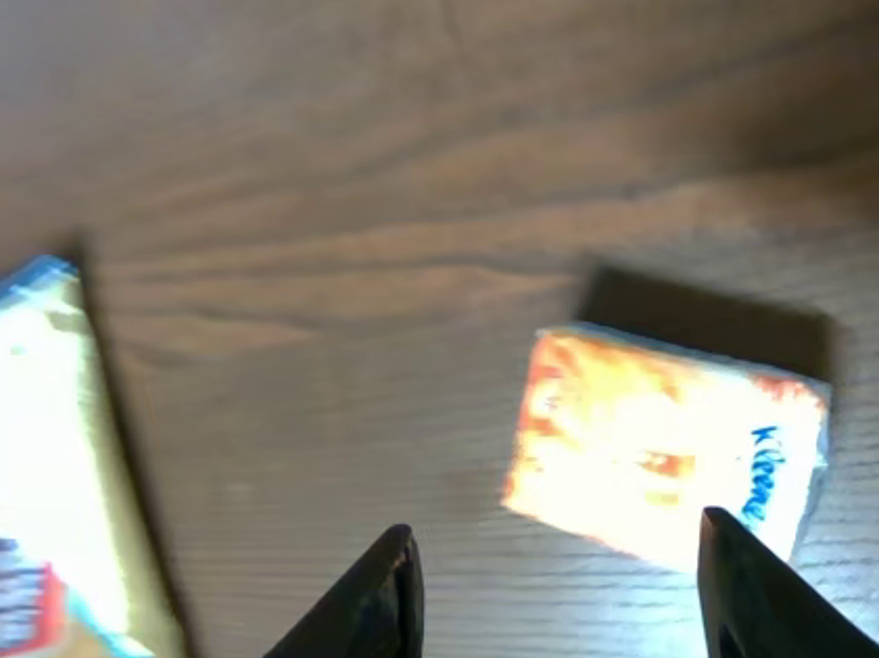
**Question:** From this photo, how wide is the packet at (667, 431), in millimeters? Just the number.
**Answer:** 72

